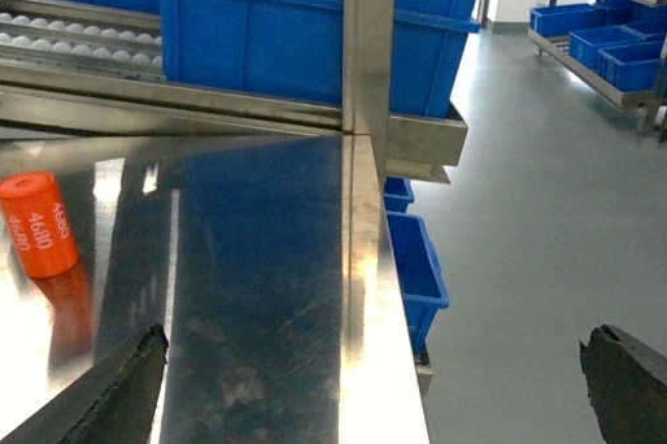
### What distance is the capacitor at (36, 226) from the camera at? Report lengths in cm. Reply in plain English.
The capacitor at (36, 226) is at a depth of 42.5 cm.

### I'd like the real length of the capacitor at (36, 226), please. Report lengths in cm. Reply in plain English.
From one end to the other, the capacitor at (36, 226) is roughly 9.1 cm.

